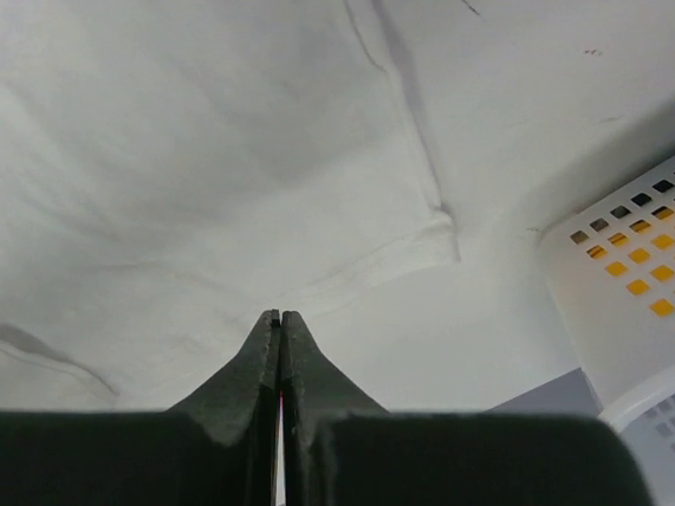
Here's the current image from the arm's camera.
**How far away from the viewer does point (260, 17) sit in meters?**
0.160 metres from the camera.

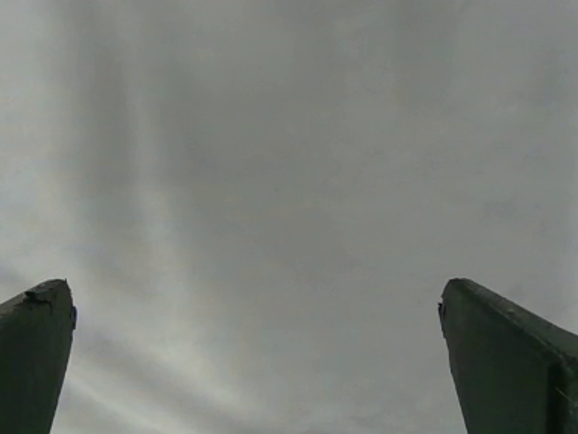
**How far away from the viewer does point (293, 264) sit in meters?**
0.204 metres from the camera.

